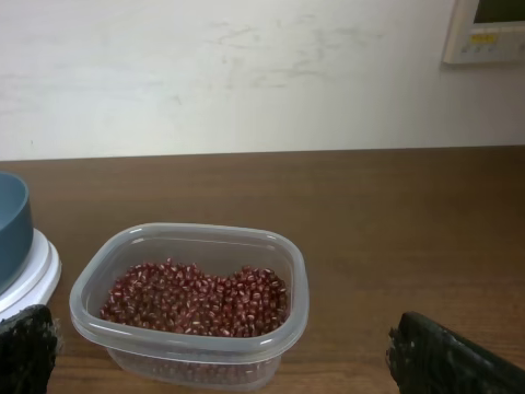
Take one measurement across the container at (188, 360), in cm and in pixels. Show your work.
Real size ≈ 15.8 cm
Edge pixels: (70, 294), (308, 315)
Size in pixels = √((308 - 70)² + (315 - 294)²) = 239 px
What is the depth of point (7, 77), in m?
0.568
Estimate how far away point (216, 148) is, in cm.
62.6
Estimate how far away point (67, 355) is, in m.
0.284
